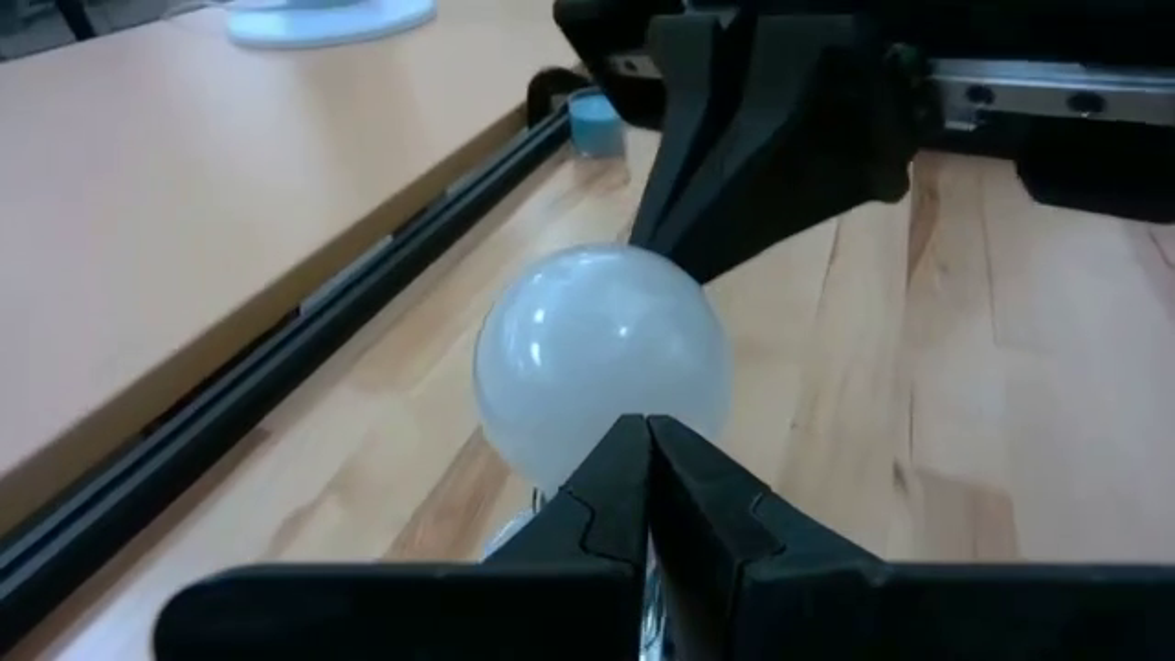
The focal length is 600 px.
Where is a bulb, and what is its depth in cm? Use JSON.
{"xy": [601, 340], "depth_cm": 12.3}
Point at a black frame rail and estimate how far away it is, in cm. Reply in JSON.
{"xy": [76, 533], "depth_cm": 23.0}
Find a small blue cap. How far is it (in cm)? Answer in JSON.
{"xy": [597, 127], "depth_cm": 49.3}
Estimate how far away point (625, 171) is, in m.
0.486
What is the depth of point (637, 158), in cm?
50.2
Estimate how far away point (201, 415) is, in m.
0.278
